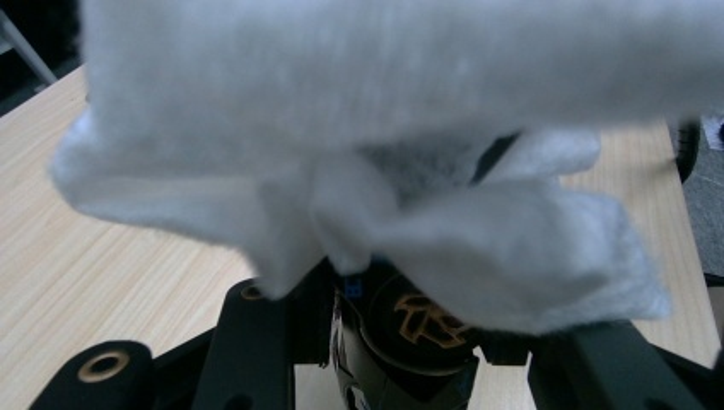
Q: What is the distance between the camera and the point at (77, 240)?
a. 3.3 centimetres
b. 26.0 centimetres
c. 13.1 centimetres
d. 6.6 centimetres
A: b
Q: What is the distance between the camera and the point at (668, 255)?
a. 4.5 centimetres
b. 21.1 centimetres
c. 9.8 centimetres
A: b
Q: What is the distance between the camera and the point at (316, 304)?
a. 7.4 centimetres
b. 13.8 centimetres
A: a
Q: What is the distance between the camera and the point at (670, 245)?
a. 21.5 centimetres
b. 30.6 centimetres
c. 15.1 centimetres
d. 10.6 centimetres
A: a
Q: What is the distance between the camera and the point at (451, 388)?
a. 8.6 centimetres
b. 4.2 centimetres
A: a
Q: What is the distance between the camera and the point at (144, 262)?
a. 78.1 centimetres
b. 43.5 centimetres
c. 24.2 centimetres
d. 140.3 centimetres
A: c
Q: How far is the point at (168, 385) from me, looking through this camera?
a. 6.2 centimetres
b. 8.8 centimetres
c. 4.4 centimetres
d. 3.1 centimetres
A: a
